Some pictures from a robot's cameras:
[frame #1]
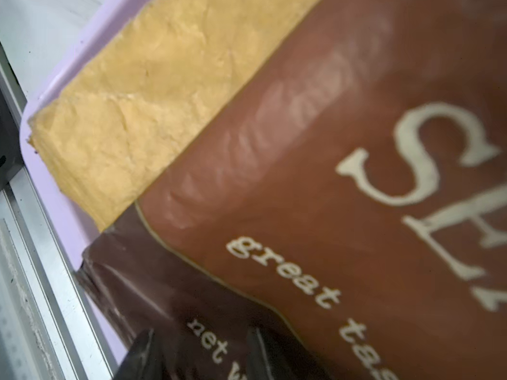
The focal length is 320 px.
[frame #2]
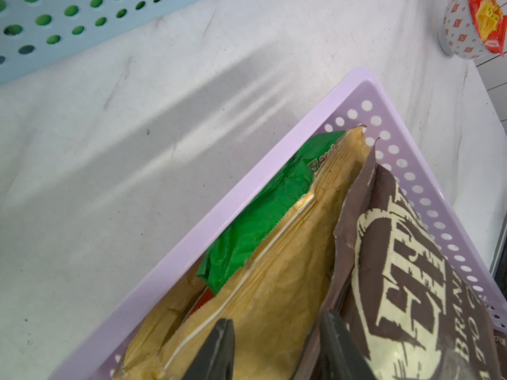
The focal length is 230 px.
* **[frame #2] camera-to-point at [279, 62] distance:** 24.0 cm
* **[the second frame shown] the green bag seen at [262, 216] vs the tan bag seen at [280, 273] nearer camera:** the tan bag
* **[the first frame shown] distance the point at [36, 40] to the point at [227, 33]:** 23.5 cm
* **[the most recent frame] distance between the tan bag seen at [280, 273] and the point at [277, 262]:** 0.6 cm
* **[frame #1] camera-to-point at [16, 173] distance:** 23.5 cm
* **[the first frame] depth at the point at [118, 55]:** 8.6 cm
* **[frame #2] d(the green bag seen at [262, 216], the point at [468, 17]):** 44.8 cm
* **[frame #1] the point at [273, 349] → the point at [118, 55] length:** 8.6 cm
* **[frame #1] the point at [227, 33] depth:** 8.0 cm
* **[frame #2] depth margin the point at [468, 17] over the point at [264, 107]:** 10.7 cm
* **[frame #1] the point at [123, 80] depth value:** 8.6 cm
